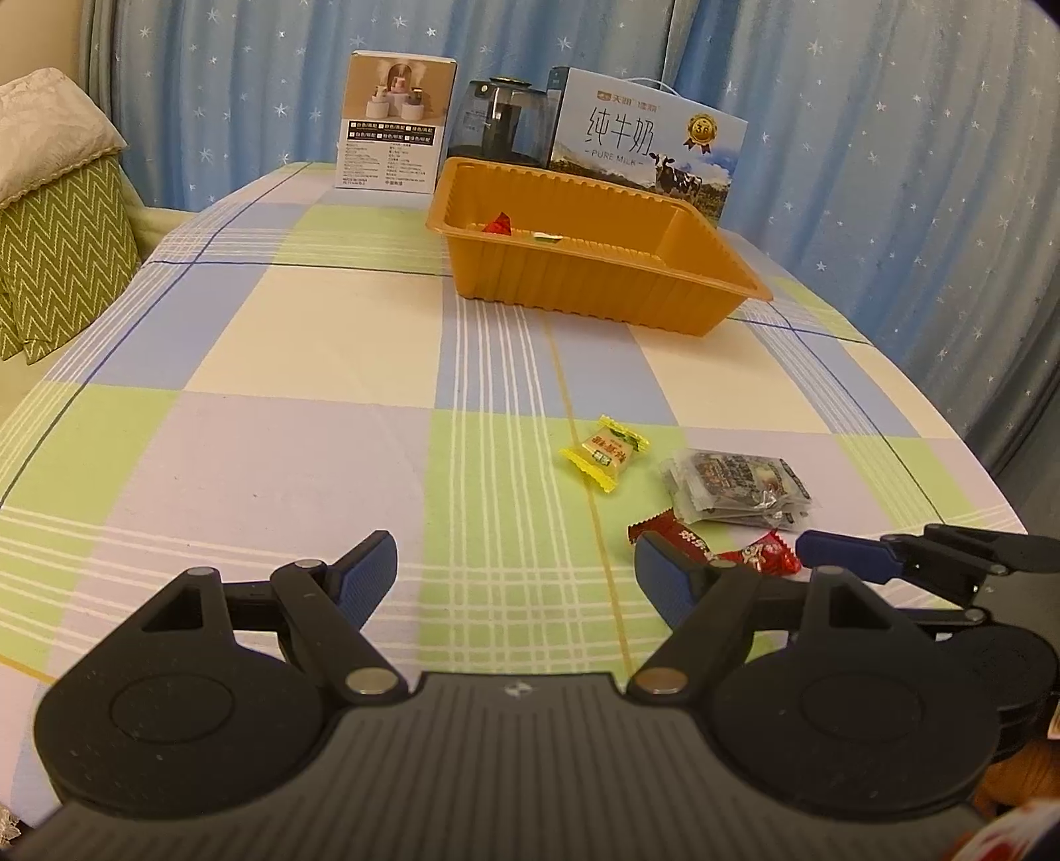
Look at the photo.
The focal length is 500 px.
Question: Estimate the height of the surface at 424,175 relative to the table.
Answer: 21 mm

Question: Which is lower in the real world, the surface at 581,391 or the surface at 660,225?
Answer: The surface at 581,391

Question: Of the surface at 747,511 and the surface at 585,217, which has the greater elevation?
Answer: The surface at 585,217

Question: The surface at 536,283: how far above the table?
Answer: 24 mm

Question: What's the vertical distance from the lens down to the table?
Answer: 170 mm

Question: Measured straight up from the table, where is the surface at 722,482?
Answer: 22 mm

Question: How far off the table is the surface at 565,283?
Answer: 28 mm

